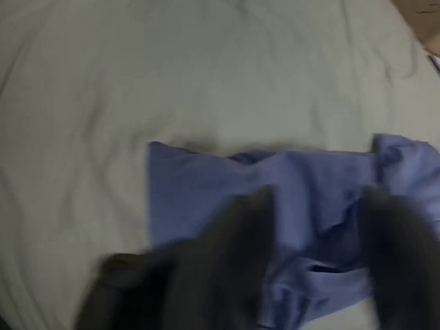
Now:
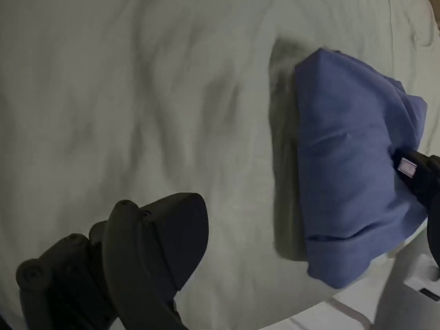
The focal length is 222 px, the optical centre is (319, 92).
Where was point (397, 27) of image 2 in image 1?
[364, 69]
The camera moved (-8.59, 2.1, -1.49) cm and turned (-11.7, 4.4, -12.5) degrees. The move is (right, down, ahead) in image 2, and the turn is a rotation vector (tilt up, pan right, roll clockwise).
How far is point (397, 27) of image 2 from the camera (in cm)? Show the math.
Same point in image 1: (364, 69)
Lens distortion: too large to triangulate
Depth ≈ 41.7 cm
